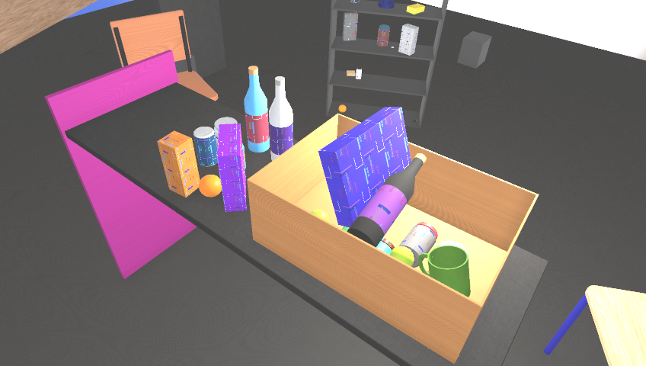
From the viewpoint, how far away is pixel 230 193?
4.073 ft

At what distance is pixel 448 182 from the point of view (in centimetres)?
120.0

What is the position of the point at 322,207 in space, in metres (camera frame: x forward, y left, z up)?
(1.311, 0.001, -0.075)

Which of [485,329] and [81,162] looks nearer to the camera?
[485,329]

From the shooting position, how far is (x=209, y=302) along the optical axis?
2047 millimetres

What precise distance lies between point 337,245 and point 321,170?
0.431 metres

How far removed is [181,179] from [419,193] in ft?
2.322

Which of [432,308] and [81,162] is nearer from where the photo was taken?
[432,308]

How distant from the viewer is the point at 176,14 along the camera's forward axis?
2.590 meters

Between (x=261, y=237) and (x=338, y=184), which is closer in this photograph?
(x=338, y=184)

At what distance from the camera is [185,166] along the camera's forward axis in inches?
50.13

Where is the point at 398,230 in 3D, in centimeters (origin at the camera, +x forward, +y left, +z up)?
(125.1, -22.0, -13.8)

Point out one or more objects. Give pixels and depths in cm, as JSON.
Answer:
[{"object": "box", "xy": [231, 167], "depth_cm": 118.2}, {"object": "bottle", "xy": [387, 203], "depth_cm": 100.5}, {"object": "jar", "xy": [420, 240], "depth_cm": 112.8}]

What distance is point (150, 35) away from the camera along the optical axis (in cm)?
257.3

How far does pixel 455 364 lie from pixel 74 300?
1820 mm

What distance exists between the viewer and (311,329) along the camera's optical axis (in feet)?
6.432

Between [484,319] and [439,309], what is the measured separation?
0.740ft

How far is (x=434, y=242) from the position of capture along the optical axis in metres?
1.164
